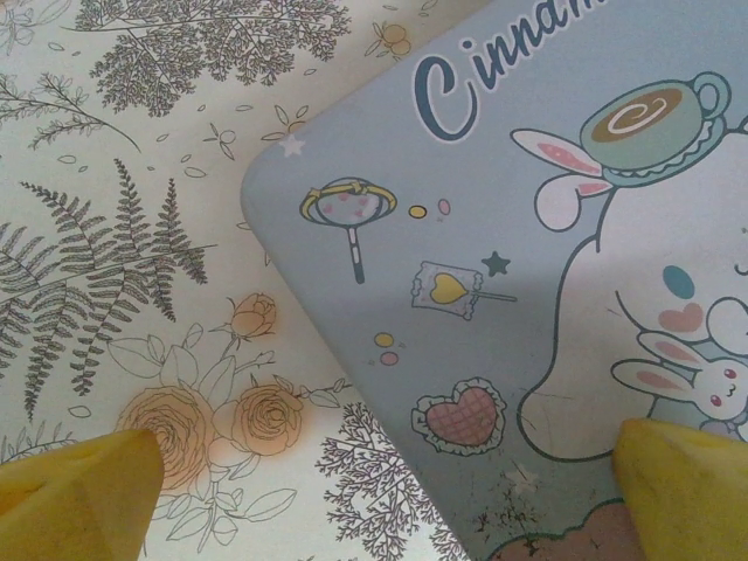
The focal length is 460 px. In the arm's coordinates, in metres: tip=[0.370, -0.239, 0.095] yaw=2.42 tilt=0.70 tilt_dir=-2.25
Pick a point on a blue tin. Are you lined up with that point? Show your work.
Blue tin: pixel (468, 291)
Where the gripper would land if lowered straight down: (387, 444)
Gap right in the image ~ 0.018 m
Gap up in the image ~ 0.032 m
Image right, in the arm's axes = (cos(yaw), sin(yaw)) = (cos(2.42), sin(2.42)) = (-0.751, 0.661)
Image up, in the arm's axes = (-sin(yaw), cos(yaw)) = (-0.661, -0.751)
Move = gap right * image right + gap up * image up = 0.018 * (-0.751, 0.661) + 0.032 * (-0.661, -0.751) = (-0.035, -0.012) m
New position = tip + move = (0.370, -0.239) + (-0.035, -0.012) = (0.335, -0.251) m
Distance to move = sqrt((-0.035)**2 + (-0.012)**2) = 0.037 m
Lined up (within 0.02 m)? 0.037 >= 0.02, so no
